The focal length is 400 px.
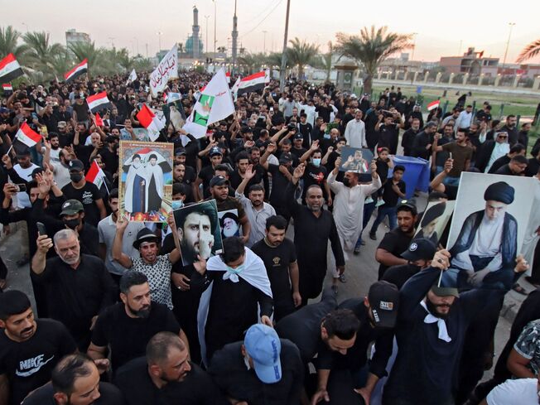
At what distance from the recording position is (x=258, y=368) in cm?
250

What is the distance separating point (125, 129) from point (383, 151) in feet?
19.3

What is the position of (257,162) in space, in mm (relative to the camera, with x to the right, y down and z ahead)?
(-237, -702, 6986)

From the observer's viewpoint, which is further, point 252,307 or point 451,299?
point 252,307

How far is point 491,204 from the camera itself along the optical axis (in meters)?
3.18

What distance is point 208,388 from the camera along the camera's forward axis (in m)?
2.52

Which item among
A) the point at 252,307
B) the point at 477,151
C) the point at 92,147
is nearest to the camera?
the point at 252,307

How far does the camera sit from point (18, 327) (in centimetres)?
258

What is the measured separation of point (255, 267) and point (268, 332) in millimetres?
1134

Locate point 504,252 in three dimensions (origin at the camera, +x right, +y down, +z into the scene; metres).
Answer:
(1.79, 0.38, 3.18)

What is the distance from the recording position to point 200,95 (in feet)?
27.3

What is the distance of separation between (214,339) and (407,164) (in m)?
7.38

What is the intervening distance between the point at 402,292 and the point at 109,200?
3.73 metres

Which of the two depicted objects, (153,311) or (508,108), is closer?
(153,311)

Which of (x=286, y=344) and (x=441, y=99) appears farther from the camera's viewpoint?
(x=441, y=99)

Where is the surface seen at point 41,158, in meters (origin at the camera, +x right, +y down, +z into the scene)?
(-5.39, -1.04, 8.98)

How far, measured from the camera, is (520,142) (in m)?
10.8

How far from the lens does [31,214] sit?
462 cm

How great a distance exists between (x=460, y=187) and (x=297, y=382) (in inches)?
74.7

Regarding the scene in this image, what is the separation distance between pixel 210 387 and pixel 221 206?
2593mm

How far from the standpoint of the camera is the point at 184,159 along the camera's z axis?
263 inches

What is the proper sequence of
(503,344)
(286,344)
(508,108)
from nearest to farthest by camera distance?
1. (286,344)
2. (503,344)
3. (508,108)

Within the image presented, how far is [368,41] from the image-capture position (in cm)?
2532
